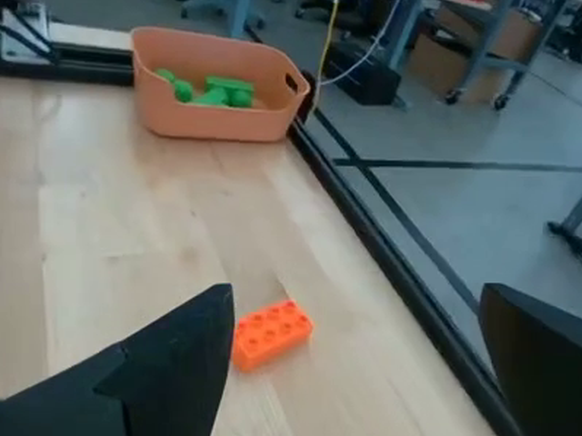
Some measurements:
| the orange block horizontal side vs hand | left |
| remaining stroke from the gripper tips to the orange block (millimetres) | 205 |
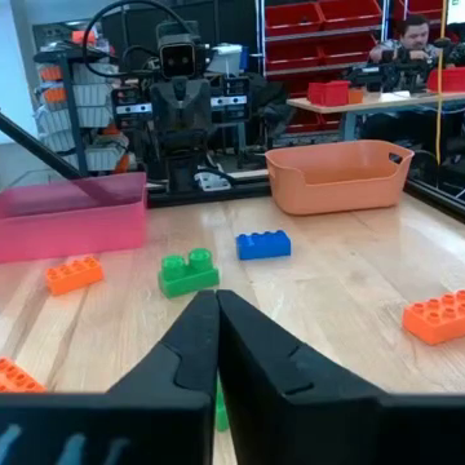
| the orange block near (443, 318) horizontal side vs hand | right |
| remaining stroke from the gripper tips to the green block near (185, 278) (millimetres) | 307 |
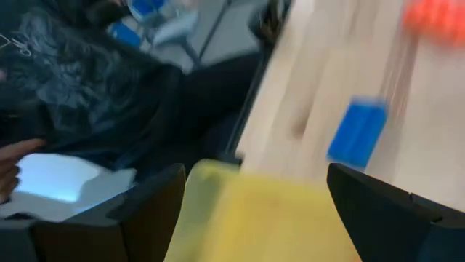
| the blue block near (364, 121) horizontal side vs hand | right |
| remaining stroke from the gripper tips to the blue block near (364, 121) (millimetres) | 106 |
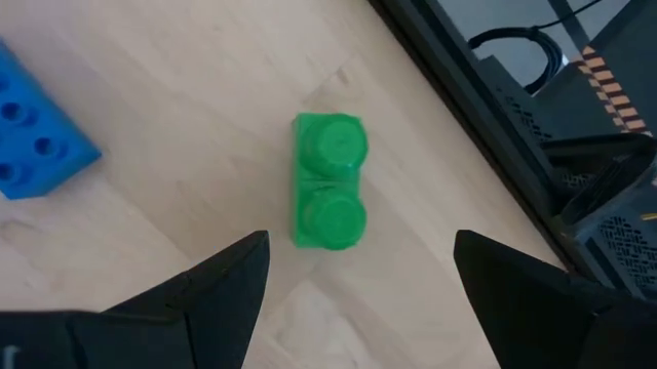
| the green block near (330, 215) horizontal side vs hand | left |
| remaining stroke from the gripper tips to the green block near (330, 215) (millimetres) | 29 |
